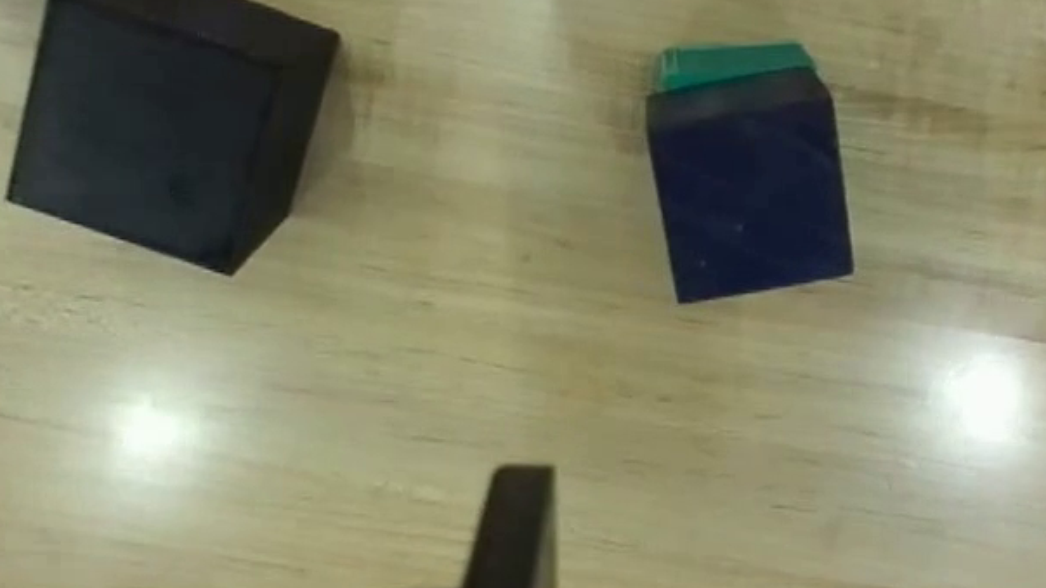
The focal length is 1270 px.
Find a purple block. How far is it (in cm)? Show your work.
Location: (755, 193)
Edges: (659, 200), (840, 169)
Span in pixels = √((840 − 659)² + (200 − 169)²) = 184 px
Real span ≈ 4.8 cm
Depth = focal length × real span / span in pixels = 1270 × 4.8 / 184 = 33.1 cm
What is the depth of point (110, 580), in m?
0.49
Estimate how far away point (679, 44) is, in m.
0.42
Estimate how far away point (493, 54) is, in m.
0.42
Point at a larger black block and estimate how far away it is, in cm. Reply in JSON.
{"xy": [158, 122], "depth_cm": 35.5}
